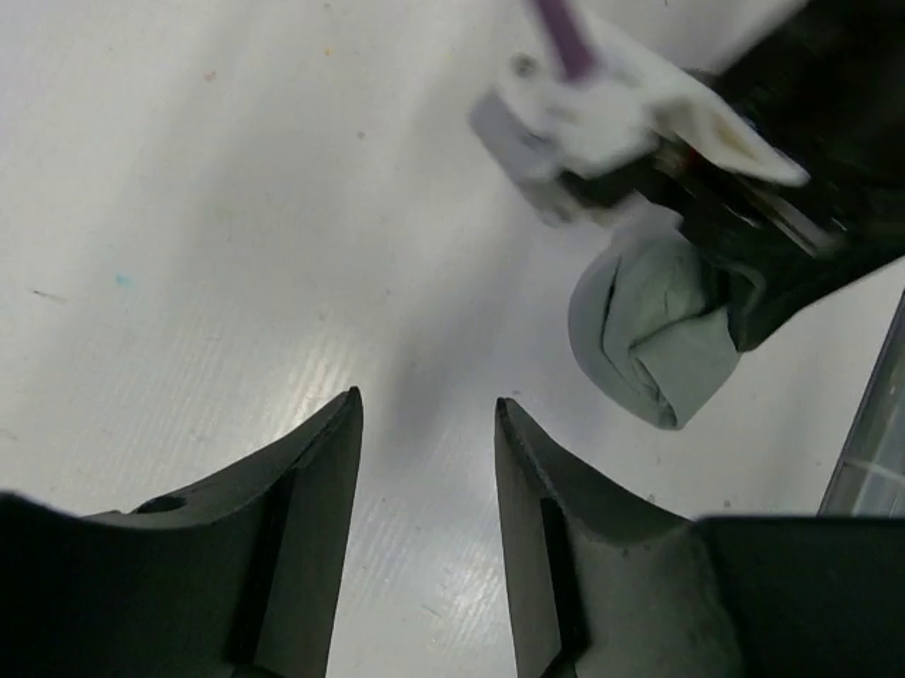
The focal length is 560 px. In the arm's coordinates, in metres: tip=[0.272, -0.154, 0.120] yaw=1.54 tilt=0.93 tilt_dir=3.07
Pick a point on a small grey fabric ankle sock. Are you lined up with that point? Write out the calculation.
Small grey fabric ankle sock: at (648, 328)
Spot straight below the gripper: (427, 391)
Gap right in the picture ≈ 0.106 m
Gap up in the picture ≈ 0.031 m
Picture right, in the arm's axes = (cos(yaw), sin(yaw)) = (cos(1.54), sin(1.54)) = (0.031, 1.000)
Picture up, in the arm's axes = (-sin(yaw), cos(yaw)) = (-1.000, 0.031)
Move = gap right × picture right + gap up × picture up = 0.106 × (0.031, 1.000) + 0.031 × (-1.000, 0.031) = (-0.028, 0.107) m
Target = tip + move = (0.272, -0.154) + (-0.028, 0.107) = (0.244, -0.047) m
Distance to move = √((-0.028)² + 0.107²) = 0.111 m
Lined up (within 0.02 m)? 0.111 ≥ 0.02, so no
